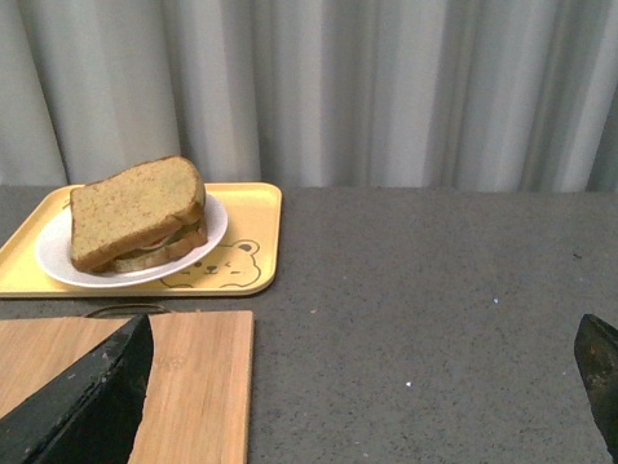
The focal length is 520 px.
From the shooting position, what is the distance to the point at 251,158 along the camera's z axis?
721 millimetres

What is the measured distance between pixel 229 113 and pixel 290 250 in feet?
0.683

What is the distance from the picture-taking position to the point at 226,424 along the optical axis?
1.244 ft

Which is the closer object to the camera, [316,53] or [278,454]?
[278,454]

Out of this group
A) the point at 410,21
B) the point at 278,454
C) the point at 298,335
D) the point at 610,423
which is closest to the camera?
the point at 610,423

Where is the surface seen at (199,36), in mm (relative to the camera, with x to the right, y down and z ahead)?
(-134, -239, 620)

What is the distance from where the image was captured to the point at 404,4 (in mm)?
611

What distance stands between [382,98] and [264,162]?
19.1 centimetres

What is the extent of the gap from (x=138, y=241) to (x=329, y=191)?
29.9cm

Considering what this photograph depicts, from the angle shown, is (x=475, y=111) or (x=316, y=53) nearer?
(x=316, y=53)

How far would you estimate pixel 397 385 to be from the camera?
427mm

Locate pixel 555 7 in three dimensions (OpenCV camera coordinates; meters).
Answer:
(0.294, -0.269, 0.599)

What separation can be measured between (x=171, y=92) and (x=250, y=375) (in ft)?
1.379

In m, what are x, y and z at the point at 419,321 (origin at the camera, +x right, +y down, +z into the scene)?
(0.105, 0.084, 0.491)

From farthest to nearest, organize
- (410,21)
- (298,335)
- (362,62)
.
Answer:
(362,62), (410,21), (298,335)

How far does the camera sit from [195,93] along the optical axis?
0.669m

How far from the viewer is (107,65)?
0.620 metres

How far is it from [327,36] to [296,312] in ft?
1.127

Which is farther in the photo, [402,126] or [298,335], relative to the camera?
[402,126]

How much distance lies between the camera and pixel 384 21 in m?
0.634

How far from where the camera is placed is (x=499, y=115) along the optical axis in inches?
26.59

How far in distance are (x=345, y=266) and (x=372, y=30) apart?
1.013 feet

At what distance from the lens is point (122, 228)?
0.517 meters
